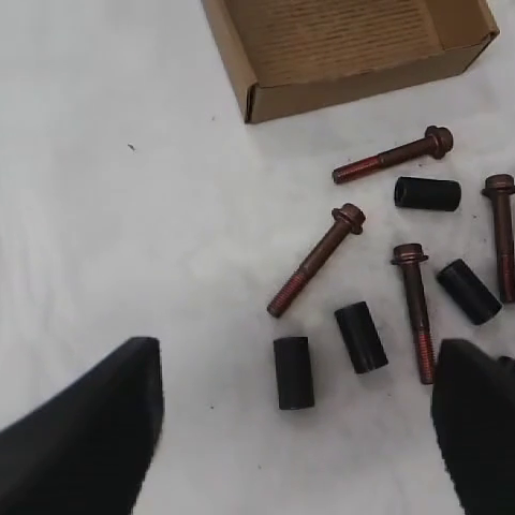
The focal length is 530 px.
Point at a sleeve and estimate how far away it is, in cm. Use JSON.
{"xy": [294, 372], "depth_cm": 25.6}
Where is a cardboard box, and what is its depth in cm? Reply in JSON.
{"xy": [344, 49], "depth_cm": 32.8}
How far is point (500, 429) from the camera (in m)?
0.09
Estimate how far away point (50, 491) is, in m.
0.07
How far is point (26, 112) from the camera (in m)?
0.28
